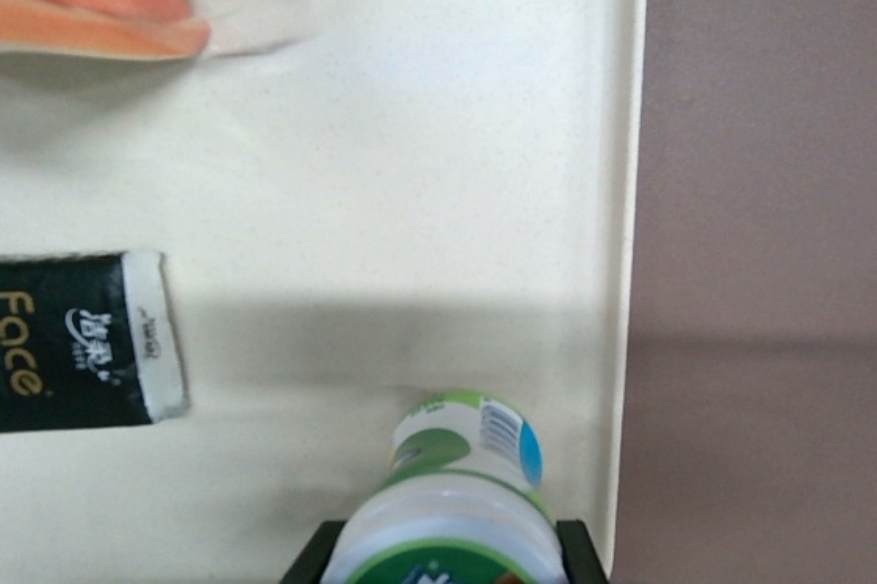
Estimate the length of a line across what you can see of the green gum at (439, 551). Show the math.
Real span ≈ 4.7 cm
Endpoints: (332, 551), (559, 551)
Span in the image = 559 − 332 = 227 px
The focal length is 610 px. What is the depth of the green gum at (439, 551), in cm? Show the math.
Distance from the camera = focal length × real span ÷ span in the image = 610 × 4.7 ÷ 227 = 12.6 cm
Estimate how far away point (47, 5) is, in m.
0.138
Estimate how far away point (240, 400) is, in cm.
21.2
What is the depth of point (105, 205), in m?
0.196
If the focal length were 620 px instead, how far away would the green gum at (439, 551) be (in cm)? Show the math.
Distance from the camera = focal length × real span ÷ span in the image = 620 × 4.7 ÷ 227 = 12.8 cm
